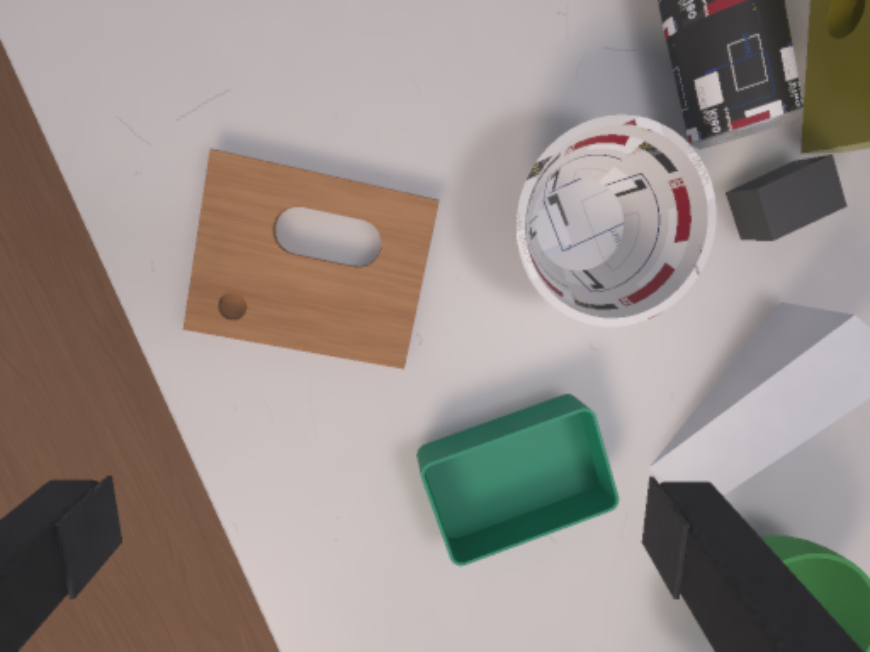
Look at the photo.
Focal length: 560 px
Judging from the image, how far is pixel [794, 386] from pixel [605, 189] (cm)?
15 cm.
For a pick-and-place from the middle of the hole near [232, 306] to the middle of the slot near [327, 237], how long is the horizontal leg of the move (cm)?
6 cm.
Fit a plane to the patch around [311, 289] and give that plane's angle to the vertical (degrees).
90°.
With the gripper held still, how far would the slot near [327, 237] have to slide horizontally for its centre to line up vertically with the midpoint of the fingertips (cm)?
6 cm.
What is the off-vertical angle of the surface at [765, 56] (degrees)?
87°.
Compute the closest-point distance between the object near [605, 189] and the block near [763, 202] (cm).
4 cm.
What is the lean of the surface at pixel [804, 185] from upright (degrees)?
90°.
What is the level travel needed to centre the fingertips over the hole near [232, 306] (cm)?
8 cm.
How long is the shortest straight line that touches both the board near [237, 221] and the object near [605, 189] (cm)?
4 cm.
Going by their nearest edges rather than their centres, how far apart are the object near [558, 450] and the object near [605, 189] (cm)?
5 cm.
